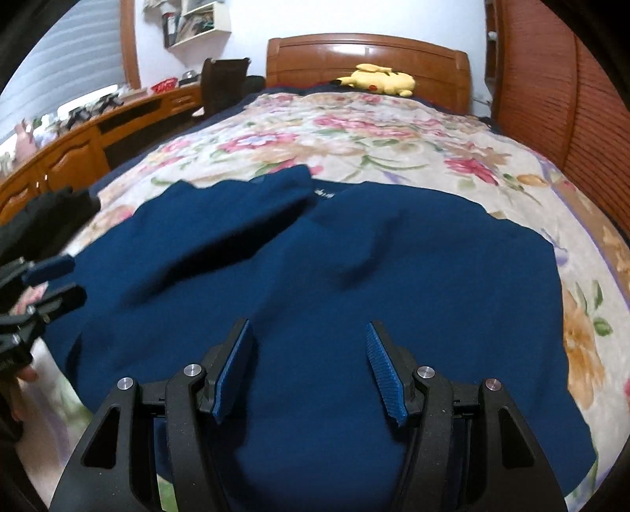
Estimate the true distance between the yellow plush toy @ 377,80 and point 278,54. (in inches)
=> Best guess: 31.6 in.
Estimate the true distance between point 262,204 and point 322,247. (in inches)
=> Best guess: 3.8 in.
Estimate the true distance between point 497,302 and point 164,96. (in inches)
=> Best guess: 70.7 in.
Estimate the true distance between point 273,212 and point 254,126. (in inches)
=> Best guess: 26.1 in.
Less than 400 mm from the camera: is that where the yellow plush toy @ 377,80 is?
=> No
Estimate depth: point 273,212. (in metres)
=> The camera is 0.222 m from point 273,212.
